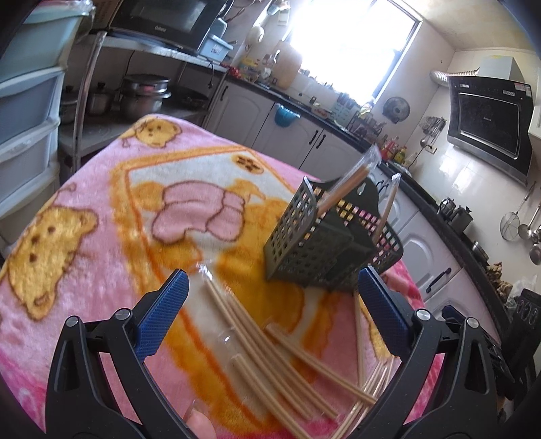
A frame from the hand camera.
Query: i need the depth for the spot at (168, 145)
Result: roughly 0.405 m
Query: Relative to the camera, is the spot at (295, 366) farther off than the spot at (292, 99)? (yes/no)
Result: no
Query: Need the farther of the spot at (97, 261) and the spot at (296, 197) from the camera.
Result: the spot at (296, 197)
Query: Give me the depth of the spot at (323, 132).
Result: roughly 1.428 m
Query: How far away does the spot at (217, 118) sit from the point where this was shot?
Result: roughly 1.445 m
